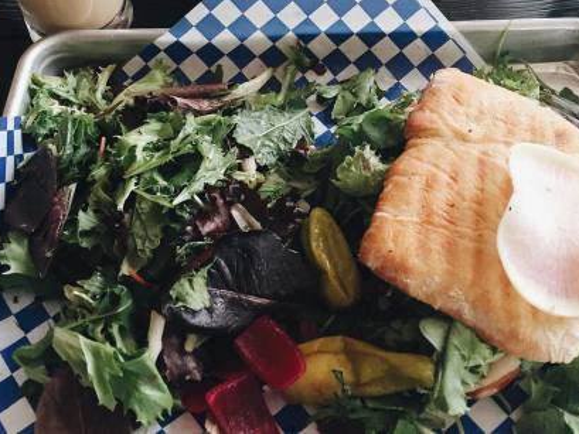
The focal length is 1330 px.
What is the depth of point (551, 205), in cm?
60.2
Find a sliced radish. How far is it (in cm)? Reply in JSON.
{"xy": [566, 232], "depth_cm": 59.9}
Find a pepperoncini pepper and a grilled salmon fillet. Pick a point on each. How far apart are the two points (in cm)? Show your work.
Pepperoncini pepper: at (356, 371), depth ≈ 62.7 cm
Grilled salmon fillet: at (467, 211), depth ≈ 62.2 cm
Difference across the image ≈ 9.2 cm
Depth difference = 62.7 − 62.2 = 0.5 cm
Total distance = √(difference across the image² + depth difference²) = √(9.2² + 0.5²) = 9.2 cm
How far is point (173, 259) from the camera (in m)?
0.661
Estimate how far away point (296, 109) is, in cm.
72.3
